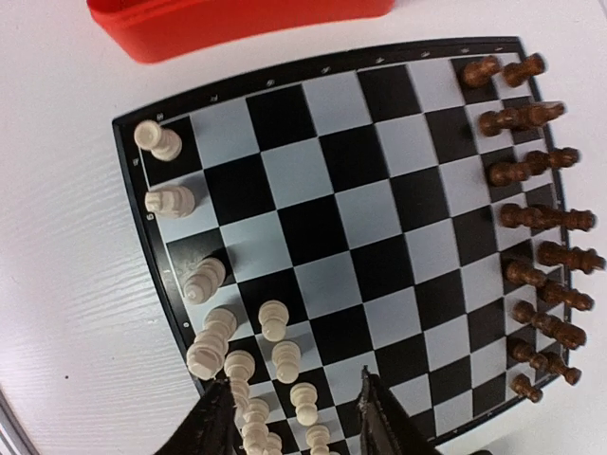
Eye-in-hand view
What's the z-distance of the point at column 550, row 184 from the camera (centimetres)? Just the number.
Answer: 18.2
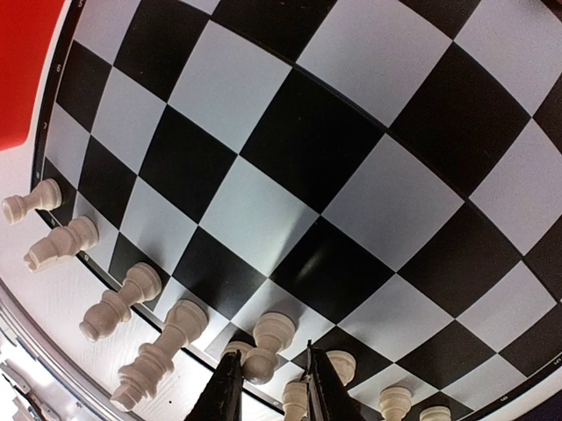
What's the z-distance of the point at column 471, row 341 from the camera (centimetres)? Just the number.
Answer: 9.2
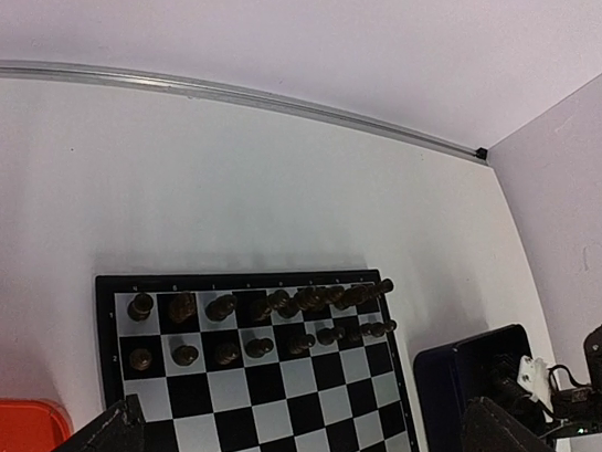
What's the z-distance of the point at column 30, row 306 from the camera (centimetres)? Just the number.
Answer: 22.6
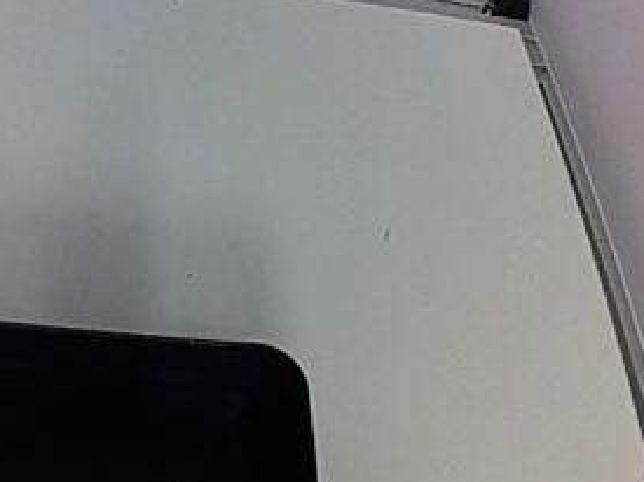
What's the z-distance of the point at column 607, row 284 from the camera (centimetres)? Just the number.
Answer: 48.4
